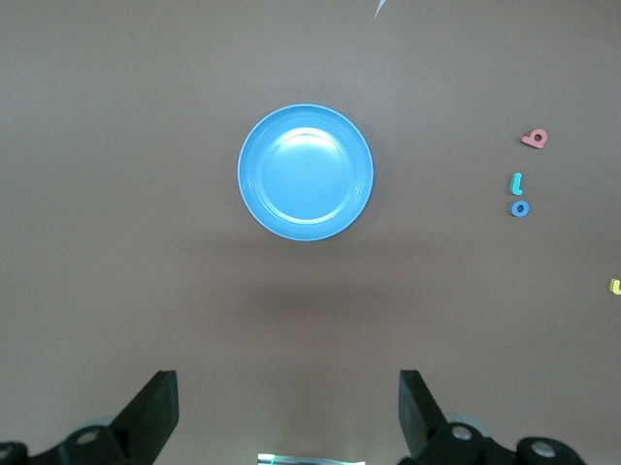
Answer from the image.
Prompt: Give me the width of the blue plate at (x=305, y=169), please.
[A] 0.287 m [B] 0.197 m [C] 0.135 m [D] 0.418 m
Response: B

